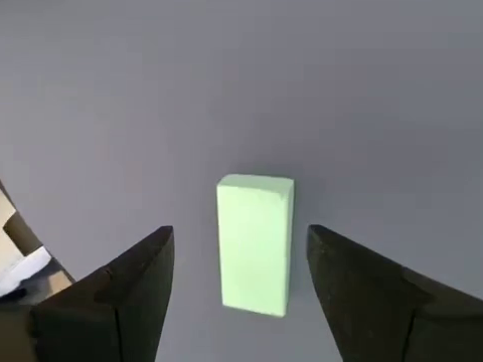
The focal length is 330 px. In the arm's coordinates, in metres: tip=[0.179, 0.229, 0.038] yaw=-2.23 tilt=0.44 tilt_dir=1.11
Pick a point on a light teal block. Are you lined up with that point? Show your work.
Light teal block: at (254, 196)
Spot straight below the gripper: (257, 209)
Offset right in the image ≈ -0.001 m
Offset up in the image ≈ 0.005 m
Image right, in the arm's axes = (cos(yaw), sin(yaw)) = (cos(-2.23), sin(-2.23)) = (-0.612, -0.790)
Image up, in the arm's axes = (-sin(yaw), cos(yaw)) = (0.790, -0.612)
Move = offset right × image right + offset up × image up = -0.001 × (-0.612, -0.790) + 0.005 × (0.790, -0.612) = (0.005, -0.002) m
Goal = tip + move = (0.179, 0.229) + (0.005, -0.002) = (0.184, 0.227) m
Length of the move = √(0.005² + (-0.002)²) = 0.005 m
Lined up (within 0.02 m)? 0.005 < 0.02, so yes
